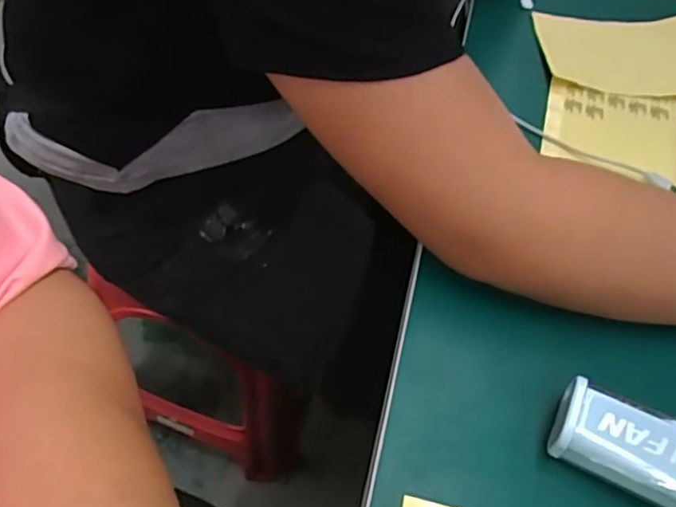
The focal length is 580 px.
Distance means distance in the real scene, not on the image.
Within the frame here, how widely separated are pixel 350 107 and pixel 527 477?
0.20 meters

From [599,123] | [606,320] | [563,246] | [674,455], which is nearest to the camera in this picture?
[674,455]

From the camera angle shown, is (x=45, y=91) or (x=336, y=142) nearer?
(x=336, y=142)

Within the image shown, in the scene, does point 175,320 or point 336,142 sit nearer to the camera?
point 336,142

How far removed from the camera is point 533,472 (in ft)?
0.98

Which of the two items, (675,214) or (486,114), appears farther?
(675,214)

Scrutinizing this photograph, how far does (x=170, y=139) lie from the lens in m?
0.46

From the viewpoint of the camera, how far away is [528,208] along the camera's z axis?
30.7cm

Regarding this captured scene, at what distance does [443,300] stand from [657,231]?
0.12 m

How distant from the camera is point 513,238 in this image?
1.019 ft

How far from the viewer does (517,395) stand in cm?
32.0

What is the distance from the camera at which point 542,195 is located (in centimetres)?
30.9

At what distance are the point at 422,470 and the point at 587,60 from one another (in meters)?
0.43

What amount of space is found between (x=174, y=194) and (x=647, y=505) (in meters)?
0.41

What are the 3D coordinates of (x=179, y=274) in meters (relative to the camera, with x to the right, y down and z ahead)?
(-0.149, 0.018, 0.544)

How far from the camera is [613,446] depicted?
0.924 feet

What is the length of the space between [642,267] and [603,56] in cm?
30.4

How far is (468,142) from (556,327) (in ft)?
0.41

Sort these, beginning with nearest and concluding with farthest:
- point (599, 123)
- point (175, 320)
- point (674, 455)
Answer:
point (674, 455), point (599, 123), point (175, 320)

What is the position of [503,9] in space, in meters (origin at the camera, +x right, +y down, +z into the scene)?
(0.158, -0.235, 0.553)

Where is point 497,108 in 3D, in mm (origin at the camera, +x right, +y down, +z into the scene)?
(84, -78, 309)

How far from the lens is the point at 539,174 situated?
12.19 inches

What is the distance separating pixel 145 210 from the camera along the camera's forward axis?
52.8 cm
